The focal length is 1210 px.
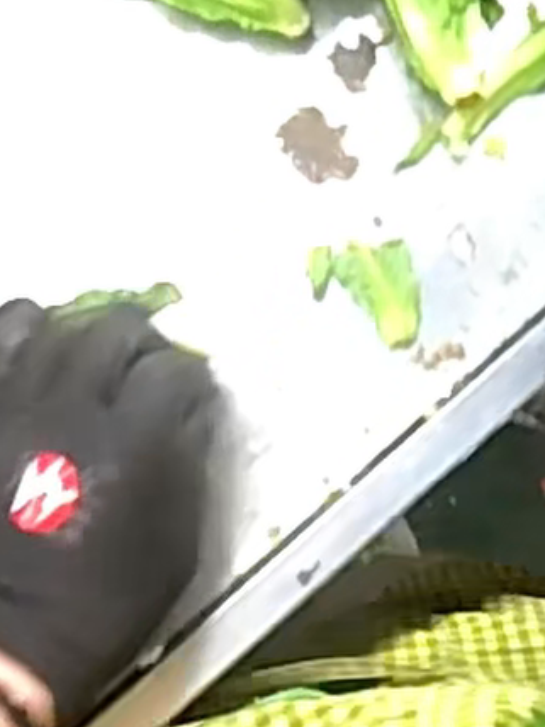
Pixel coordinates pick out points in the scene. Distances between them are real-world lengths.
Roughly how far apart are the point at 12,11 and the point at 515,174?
0.23 m

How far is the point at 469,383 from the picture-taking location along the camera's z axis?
0.49 meters

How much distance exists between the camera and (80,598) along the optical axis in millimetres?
415

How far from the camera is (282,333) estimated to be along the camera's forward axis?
19.70 inches

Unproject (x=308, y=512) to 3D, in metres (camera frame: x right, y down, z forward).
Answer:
(0.014, 0.059, 0.493)

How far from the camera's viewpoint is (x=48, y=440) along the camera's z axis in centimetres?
42.9

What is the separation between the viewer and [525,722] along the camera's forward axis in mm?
300

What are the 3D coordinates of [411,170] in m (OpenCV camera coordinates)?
(0.059, -0.082, 0.507)

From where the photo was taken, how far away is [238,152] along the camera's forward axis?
511 millimetres

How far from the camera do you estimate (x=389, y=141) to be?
507mm

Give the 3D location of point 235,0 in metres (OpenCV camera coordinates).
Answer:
(-0.015, -0.149, 0.487)

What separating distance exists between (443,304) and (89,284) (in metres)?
0.15

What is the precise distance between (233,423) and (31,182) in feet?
0.45

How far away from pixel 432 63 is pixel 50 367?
0.650 feet

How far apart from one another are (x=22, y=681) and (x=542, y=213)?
0.28 metres

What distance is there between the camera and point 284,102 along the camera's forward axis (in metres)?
0.51

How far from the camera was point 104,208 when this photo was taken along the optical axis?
0.51 metres

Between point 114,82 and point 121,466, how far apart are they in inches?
7.22
